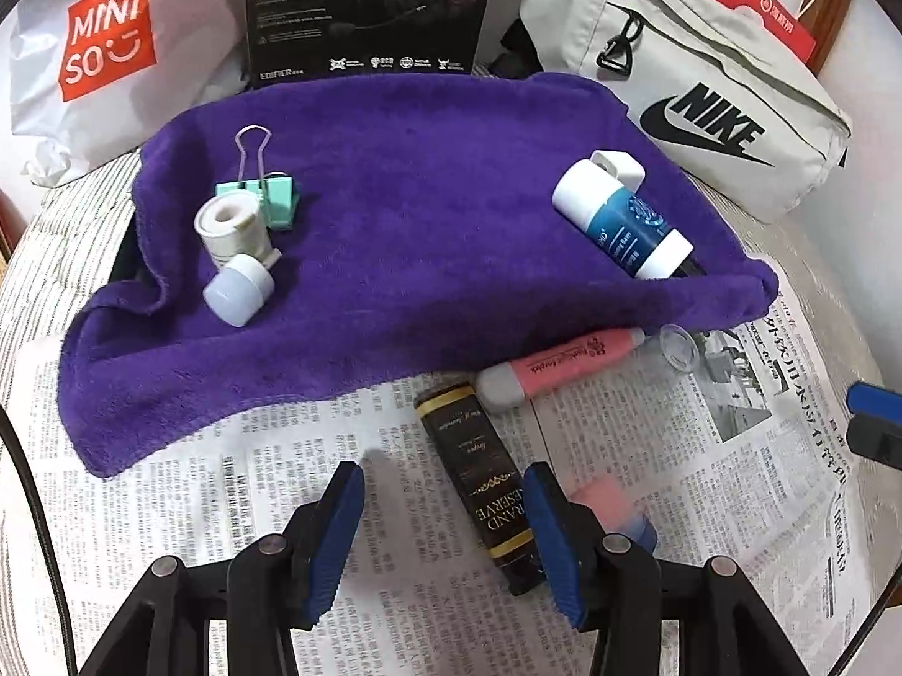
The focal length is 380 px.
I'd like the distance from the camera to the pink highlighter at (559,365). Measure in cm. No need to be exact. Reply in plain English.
The distance between the lens and the pink highlighter at (559,365) is 14 centimeters.
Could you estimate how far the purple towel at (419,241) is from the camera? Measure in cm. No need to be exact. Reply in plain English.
Relative to the camera, the purple towel at (419,241) sits at a depth of 17 centimeters.
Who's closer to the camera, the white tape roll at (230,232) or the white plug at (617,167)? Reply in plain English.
Weighing the white tape roll at (230,232) against the white plug at (617,167) for camera distance, the nearer is the white tape roll.
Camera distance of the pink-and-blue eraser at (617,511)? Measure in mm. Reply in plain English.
Seen from the camera, the pink-and-blue eraser at (617,511) lies at a depth of 115 millimeters.
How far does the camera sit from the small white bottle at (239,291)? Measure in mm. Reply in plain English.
Measured from the camera, the small white bottle at (239,291) is 128 millimeters away.
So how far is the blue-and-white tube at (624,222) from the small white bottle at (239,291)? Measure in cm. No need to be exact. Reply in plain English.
Measured point to point, the blue-and-white tube at (624,222) and the small white bottle at (239,291) are 18 centimeters apart.
